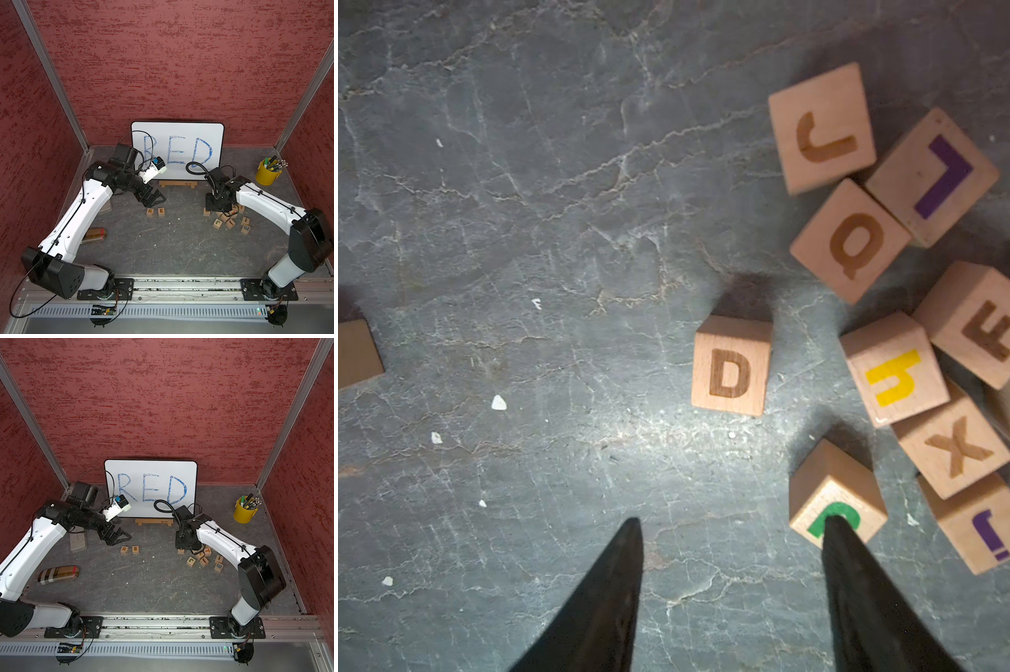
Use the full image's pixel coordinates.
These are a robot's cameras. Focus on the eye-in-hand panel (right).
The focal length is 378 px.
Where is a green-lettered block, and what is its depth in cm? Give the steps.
Position in the image: (834, 495)
Opposite edges: (808, 540), (864, 464)
Apparent size = √((864 − 808)² + (540 − 464)²) = 94 px
True size ≈ 3.9 cm
Distance = focal length × true size / apparent size = 378 × 3.9 / 94 = 15.7 cm
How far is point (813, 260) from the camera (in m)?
0.133
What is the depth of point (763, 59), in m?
0.148
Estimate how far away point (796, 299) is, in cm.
16.7
